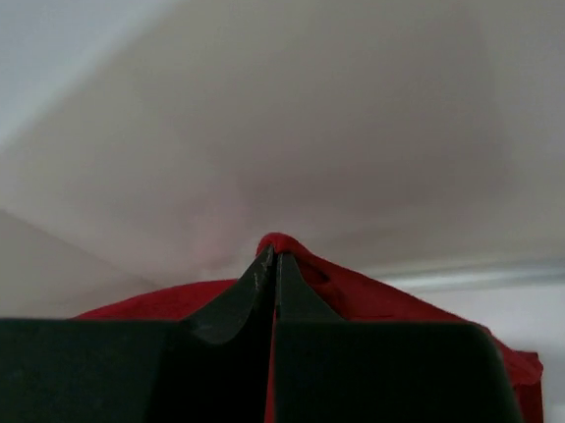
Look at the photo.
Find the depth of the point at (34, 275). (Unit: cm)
78.9
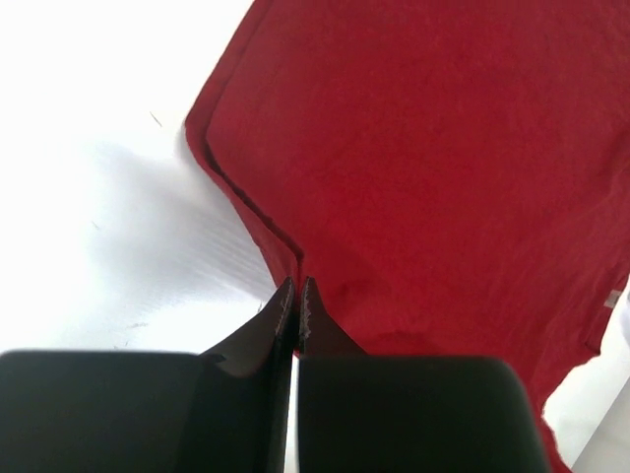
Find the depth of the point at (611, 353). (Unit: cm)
64.3
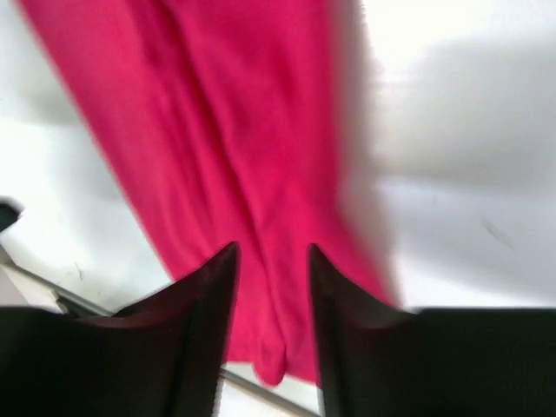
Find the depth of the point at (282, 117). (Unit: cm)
16.9
